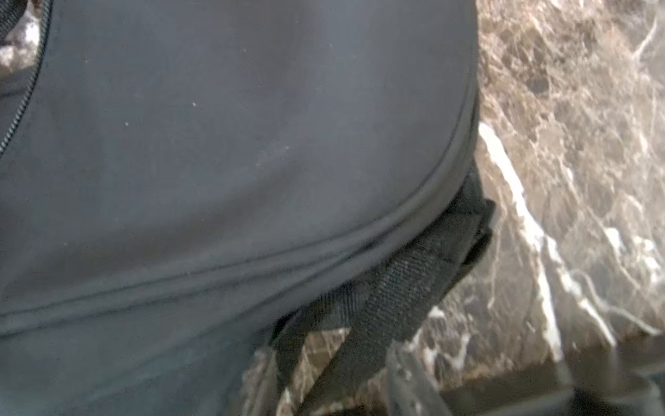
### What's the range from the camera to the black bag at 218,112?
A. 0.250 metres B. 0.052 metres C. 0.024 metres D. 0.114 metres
D. 0.114 metres

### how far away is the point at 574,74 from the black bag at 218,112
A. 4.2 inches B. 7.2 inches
B. 7.2 inches

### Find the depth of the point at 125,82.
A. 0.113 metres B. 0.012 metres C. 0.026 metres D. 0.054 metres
A. 0.113 metres

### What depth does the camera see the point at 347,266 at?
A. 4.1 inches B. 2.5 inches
A. 4.1 inches

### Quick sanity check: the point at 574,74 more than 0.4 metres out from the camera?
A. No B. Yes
A. No

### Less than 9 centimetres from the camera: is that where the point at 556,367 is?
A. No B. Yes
A. No

